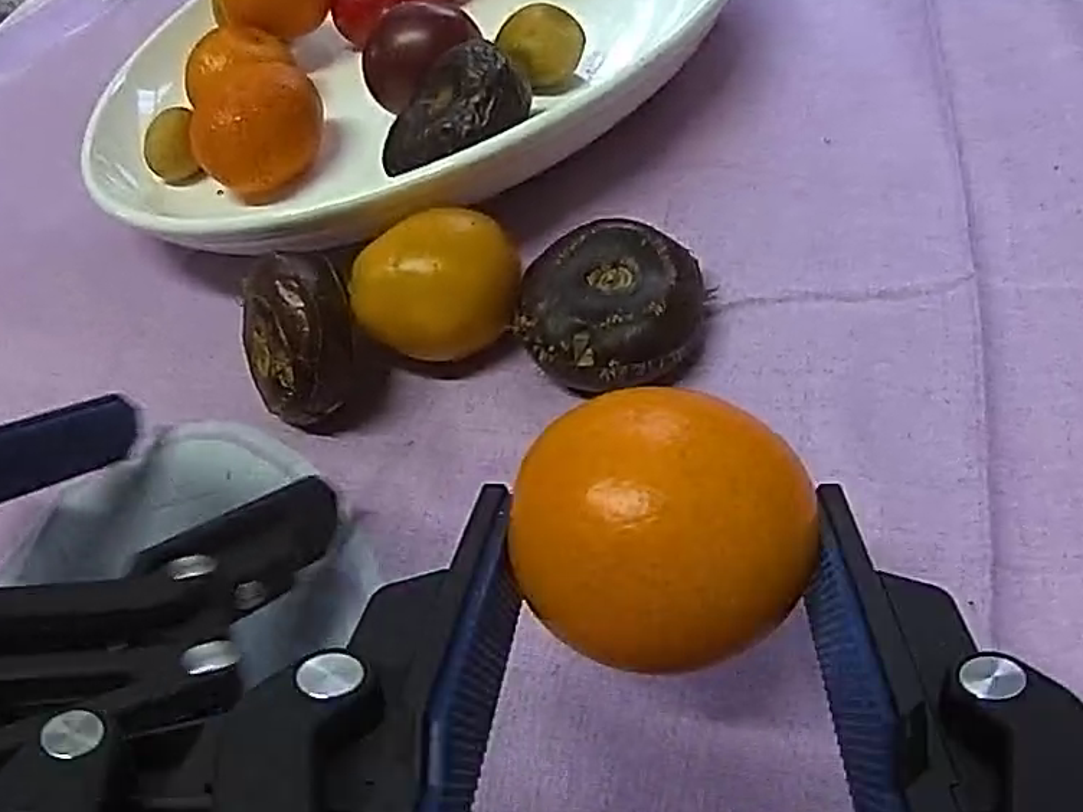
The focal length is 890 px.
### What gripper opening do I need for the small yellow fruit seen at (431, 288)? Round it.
4 cm

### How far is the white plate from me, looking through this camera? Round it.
31 cm

